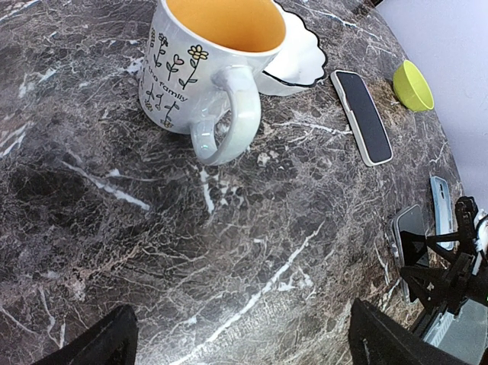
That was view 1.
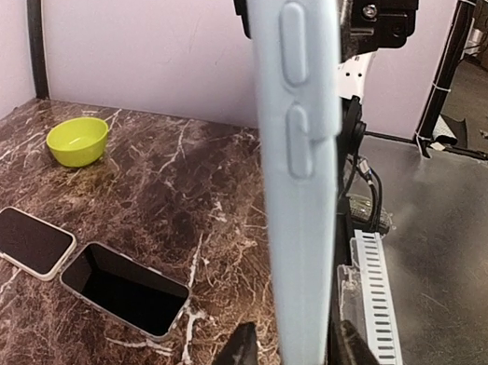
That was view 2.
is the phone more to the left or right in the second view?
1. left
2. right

1. left

